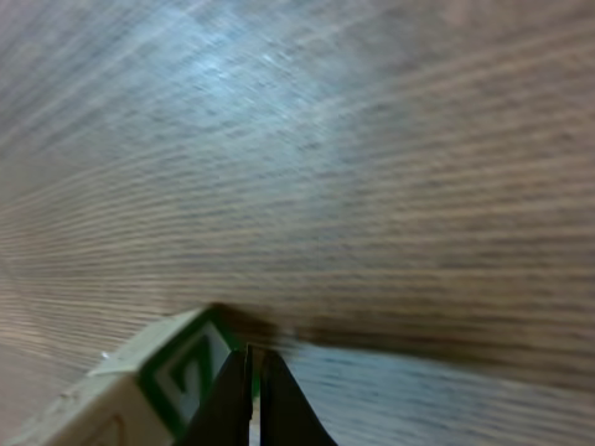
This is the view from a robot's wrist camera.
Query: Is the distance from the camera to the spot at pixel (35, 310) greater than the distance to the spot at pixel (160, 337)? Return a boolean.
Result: true
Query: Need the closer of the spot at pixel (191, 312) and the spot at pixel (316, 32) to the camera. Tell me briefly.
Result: The spot at pixel (316, 32), by the look of it.
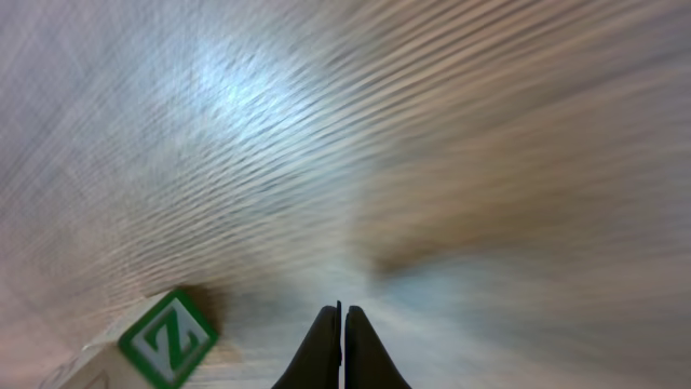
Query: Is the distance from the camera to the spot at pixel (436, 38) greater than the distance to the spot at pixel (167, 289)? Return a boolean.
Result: false
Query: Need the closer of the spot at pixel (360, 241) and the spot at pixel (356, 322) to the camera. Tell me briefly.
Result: The spot at pixel (356, 322), by the look of it.
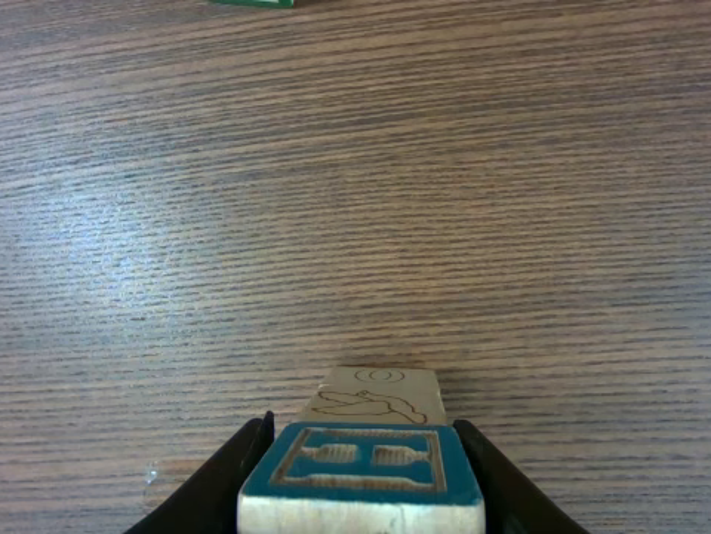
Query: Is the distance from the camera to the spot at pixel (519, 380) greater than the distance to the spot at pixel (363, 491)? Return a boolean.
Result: true
